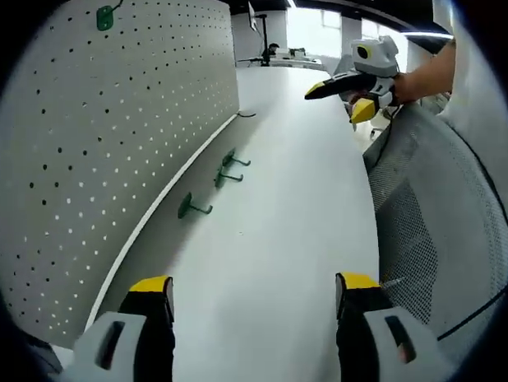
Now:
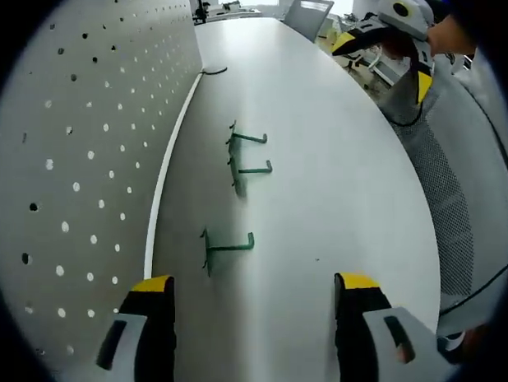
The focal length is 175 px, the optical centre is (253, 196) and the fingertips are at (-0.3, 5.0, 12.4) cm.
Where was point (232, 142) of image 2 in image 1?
[227, 161]
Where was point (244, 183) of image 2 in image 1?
[223, 182]
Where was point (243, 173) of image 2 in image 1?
[223, 176]
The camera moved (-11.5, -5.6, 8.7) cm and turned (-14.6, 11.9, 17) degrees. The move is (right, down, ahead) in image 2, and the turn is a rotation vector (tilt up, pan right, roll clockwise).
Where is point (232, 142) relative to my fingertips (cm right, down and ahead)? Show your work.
Same point in image 1: (227, 161)
Lens distortion: small
Without the rotation = (227, 161) rotated by (14.6, -11.9, -17) degrees = (166, 124)
Shift in x = 166 - 232 = -66 px
Pixels from centre = 166 - 253 = -87 px
Depth = (focal length * move right - pixels from centre * move ahead) / shift = (175 * (-11.5) - (-87) * 8.7) / (-66) = (-2012.5 - (-756.9)) / (-66) = -1255.6 / (-66) = 19.0 cm
Right of the camera ~ -2.4 cm
Down from the camera ~ -6.0 cm
From the fingertips = (right, down, depth) - fingertips = (-2.4, -6.0, 19.0) - (-0.3, 5.0, 12.4) = (-2.1, -11.0, 6.6) cm
Would closing now pinch that exact spot? no
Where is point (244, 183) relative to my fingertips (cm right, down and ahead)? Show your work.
Same point in image 1: (223, 182)
Lens distortion: small
Without the rotation = (223, 182) rotated by (14.6, -11.9, -17) degrees = (171, 150)
Shift in x = 171 - 244 = -73 px
Pixels from centre = 171 - 253 = -82 px
Depth = (focal length * move right - pixels from centre * move ahead) / shift = (175 * (-11.5) - (-82) * 8.7) / (-73) = (-2012.5 - (-713.4)) / (-73) = -1299.1 / (-73) = 17.8 cm
Right of the camera = (x - centre x) * depth / focal length = (244 - 253) * 17.8 / 175 = -0.9 cm
Down from the camera = (y - centre y) * depth / focal length = (183 - 196) * 17.8 / 175 = -1.3 cm
From the fingertips = (right, down, depth) - fingertips = (-0.9, -1.3, 17.8) - (-0.3, 5.0, 12.4) = (-0.6, -6.3, 5.4) cm
Would closing now pinch that exact spot? no
